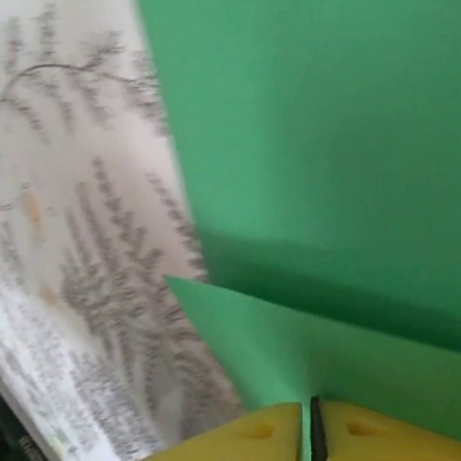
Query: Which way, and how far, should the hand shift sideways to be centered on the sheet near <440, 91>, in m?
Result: right 0.016 meters
